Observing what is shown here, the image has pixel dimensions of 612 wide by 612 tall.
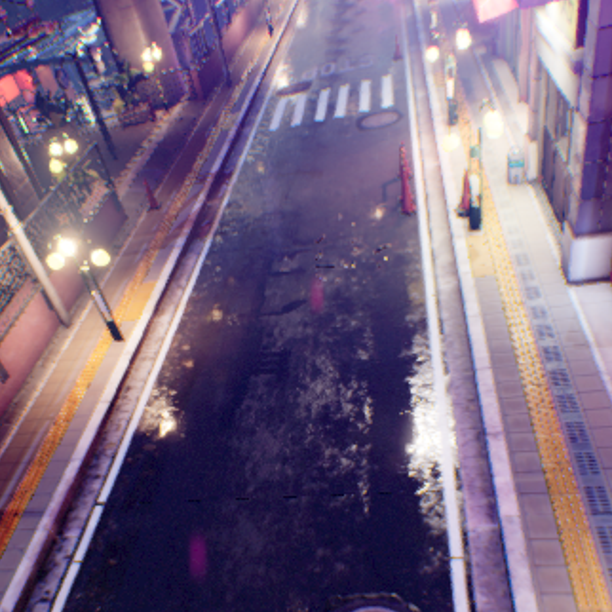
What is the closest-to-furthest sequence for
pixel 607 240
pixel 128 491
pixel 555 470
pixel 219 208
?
1. pixel 555 470
2. pixel 128 491
3. pixel 607 240
4. pixel 219 208

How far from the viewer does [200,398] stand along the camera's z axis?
10.5 meters

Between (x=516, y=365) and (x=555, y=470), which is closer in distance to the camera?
(x=555, y=470)

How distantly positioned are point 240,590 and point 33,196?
39.3 feet

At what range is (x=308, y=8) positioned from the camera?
3706 cm

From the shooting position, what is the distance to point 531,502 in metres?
7.27

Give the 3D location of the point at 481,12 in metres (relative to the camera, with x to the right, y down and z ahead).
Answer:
(4.01, -6.60, 15.78)

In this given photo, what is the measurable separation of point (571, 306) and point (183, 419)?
6.63 m

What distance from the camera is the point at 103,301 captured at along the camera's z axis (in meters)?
11.6

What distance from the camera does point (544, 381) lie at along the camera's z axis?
8.96 metres

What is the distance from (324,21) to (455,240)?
79.4ft

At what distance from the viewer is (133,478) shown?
30.0 ft

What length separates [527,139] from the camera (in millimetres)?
13835

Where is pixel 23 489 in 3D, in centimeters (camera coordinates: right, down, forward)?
(-450, 293, 907)

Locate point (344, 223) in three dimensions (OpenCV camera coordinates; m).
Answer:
(0.87, -1.80, 14.84)

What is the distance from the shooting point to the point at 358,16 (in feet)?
107

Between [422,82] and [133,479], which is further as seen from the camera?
[422,82]

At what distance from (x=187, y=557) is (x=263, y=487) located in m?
1.48

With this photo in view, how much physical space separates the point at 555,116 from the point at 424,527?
824cm

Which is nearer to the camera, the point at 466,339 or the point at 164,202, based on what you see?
the point at 466,339

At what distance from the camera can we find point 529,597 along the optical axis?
6.26m

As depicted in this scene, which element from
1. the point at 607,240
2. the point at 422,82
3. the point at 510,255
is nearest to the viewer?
the point at 607,240

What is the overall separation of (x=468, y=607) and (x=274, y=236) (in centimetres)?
1021
